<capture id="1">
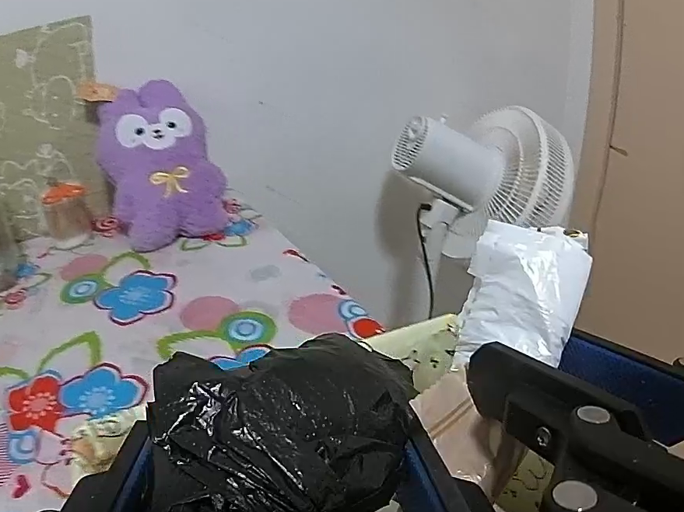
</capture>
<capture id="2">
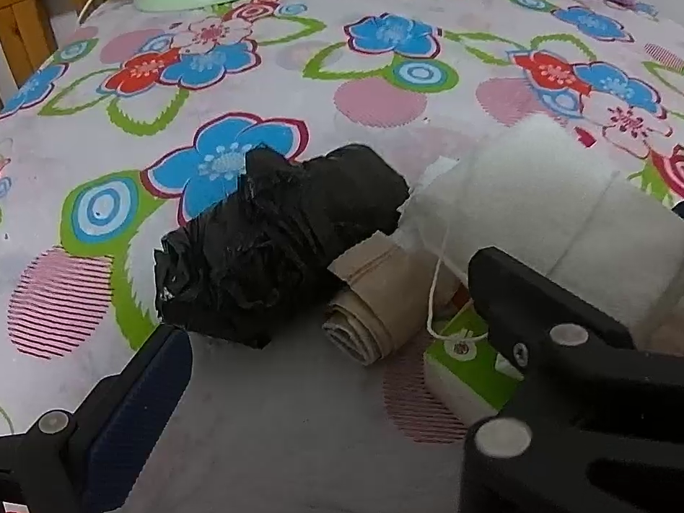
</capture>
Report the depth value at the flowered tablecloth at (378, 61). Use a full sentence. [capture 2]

The flowered tablecloth at (378, 61) sits 11 inches from the camera.

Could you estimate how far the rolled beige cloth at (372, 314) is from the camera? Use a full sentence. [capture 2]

The distance from the camera to the rolled beige cloth at (372, 314) is 5 inches.

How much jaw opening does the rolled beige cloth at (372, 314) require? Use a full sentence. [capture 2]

The estimated width of the rolled beige cloth at (372, 314) is 1 inch.

